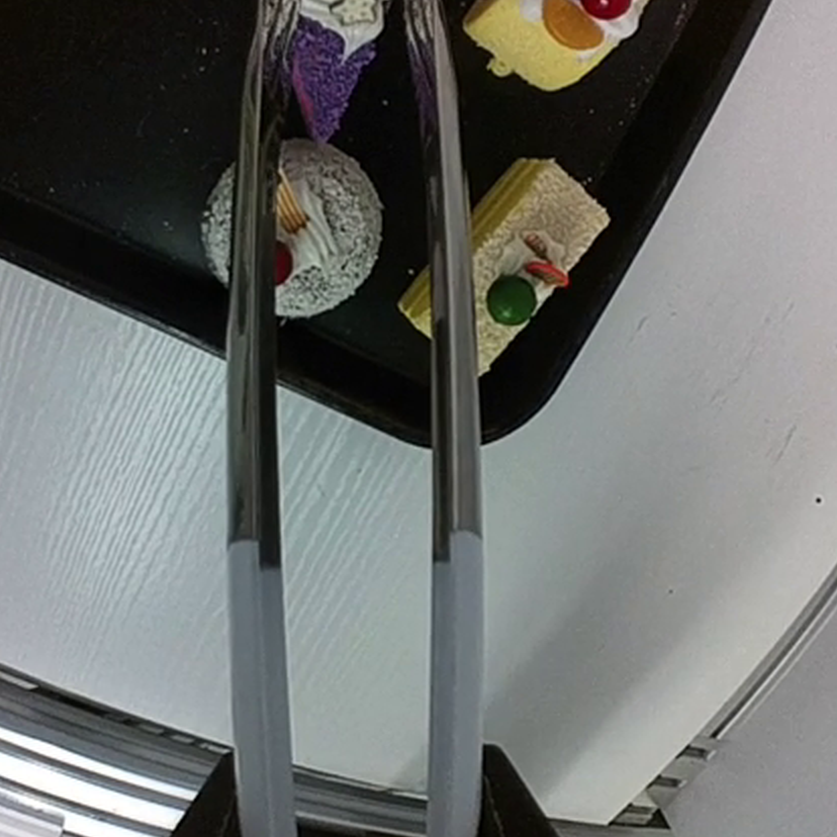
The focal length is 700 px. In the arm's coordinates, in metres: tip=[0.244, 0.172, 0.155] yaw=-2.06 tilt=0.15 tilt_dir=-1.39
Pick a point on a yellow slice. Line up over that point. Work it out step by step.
Yellow slice: pixel (512, 265)
Where the gripper would land: (307, 414)
Error right in the picture ≈ 0.059 m
Error up in the picture ≈ 0.055 m
Picture right, in the arm's axes = (cos(yaw), sin(yaw)) = (cos(-2.06), sin(-2.06)) = (-0.470, -0.883)
Picture up, in the arm's axes = (-sin(yaw), cos(yaw)) = (0.883, -0.470)
Move = error right * picture right + error up * picture up = 0.059 * (-0.470, -0.883) + 0.055 * (0.883, -0.470) = (0.021, -0.078) m
Goal = tip + move = (0.244, 0.172) + (0.021, -0.078) = (0.265, 0.094) m
Length of the move = sqrt(0.021^2 + (-0.078)^2) = 0.081 m
Already lined up (within 0.02 m)? 0.081 >= 0.02, so no
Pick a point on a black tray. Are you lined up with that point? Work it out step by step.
Black tray: pixel (41, 122)
Where the gripper would land: (307, 414)
Error right in the picture ≈ -0.083 m
Error up in the picture ≈ 0.105 m
Picture right, in the arm's axes = (cos(yaw), sin(yaw)) = (cos(-2.06), sin(-2.06)) = (-0.470, -0.883)
Picture up, in the arm's axes = (-sin(yaw), cos(yaw)) = (0.883, -0.470)
Move = error right * picture right + error up * picture up = -0.083 * (-0.470, -0.883) + 0.105 * (0.883, -0.470) = (0.132, 0.024) m
Goal = tip + move = (0.244, 0.172) + (0.132, 0.024) = (0.376, 0.196) m
Length of the move = sqrt(0.132^2 + 0.024^2) = 0.134 m
Lined up (within 0.02 m)? 0.134 >= 0.02, so no
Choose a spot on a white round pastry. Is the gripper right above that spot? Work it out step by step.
White round pastry: pixel (322, 247)
Where the gripper would land: (307, 414)
Error right in the picture ≈ 0.005 m
Error up in the picture ≈ 0.061 m
Picture right, in the arm's axes = (cos(yaw), sin(yaw)) = (cos(-2.06), sin(-2.06)) = (-0.470, -0.883)
Picture up, in the arm's axes = (-sin(yaw), cos(yaw)) = (0.883, -0.470)
Move = error right * picture right + error up * picture up = 0.005 * (-0.470, -0.883) + 0.061 * (0.883, -0.470) = (0.052, -0.033) m
Goal = tip + move = (0.244, 0.172) + (0.052, -0.033) = (0.296, 0.139) m
Length of the move = sqrt(0.052^2 + (-0.033)^2) = 0.062 m
Lined up (within 0.02 m)? 0.062 >= 0.02, so no
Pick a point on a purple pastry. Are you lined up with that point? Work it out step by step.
Purple pastry: pixel (326, 63)
Where the gripper would land: (307, 414)
Error right in the picture ≈ 0.007 m
Error up in the picture ≈ 0.112 m
Picture right, in the arm's axes = (cos(yaw), sin(yaw)) = (cos(-2.06), sin(-2.06)) = (-0.470, -0.883)
Picture up, in the arm's axes = (-sin(yaw), cos(yaw)) = (0.883, -0.470)
Move = error right * picture right + error up * picture up = 0.007 * (-0.470, -0.883) + 0.112 * (0.883, -0.470) = (0.096, -0.059) m
Goal = tip + move = (0.244, 0.172) + (0.096, -0.059) = (0.340, 0.113) m
Length of the move = sqrt(0.096^2 + (-0.059)^2) = 0.113 m
Lined up (within 0.02 m)? 0.113 >= 0.02, so no
